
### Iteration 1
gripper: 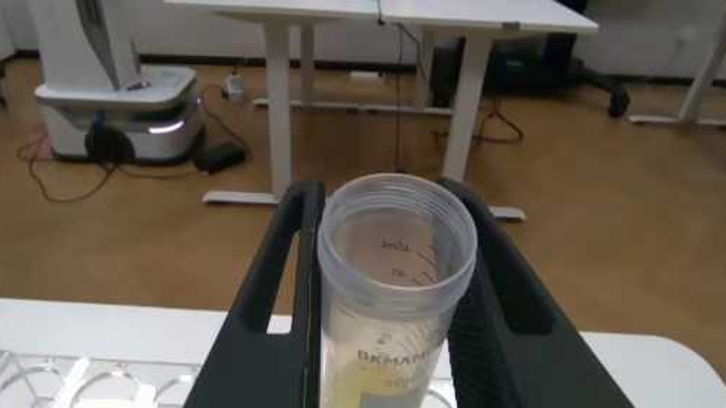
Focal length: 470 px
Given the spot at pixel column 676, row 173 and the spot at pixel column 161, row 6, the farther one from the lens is the spot at pixel column 161, row 6.

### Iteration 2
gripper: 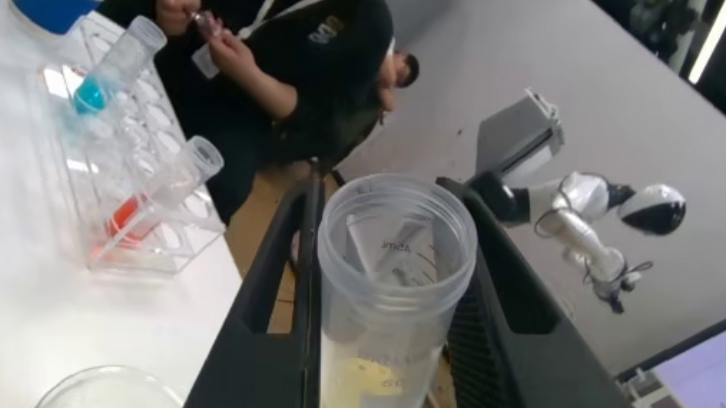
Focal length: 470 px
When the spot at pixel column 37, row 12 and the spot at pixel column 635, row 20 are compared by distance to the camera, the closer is the spot at pixel column 37, row 12.
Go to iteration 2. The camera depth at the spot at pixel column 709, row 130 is 8.9 ft.
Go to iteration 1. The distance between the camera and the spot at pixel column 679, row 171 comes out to 7.1 ft.
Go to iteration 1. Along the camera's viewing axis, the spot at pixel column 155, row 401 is 0.7 ft out.
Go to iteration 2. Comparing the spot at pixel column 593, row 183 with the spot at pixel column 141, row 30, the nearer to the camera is the spot at pixel column 141, row 30.
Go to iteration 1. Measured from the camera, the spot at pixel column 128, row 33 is 6.3 ft away.
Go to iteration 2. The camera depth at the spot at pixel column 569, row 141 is 10.0 ft.
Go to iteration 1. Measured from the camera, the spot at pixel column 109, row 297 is 4.2 ft away.
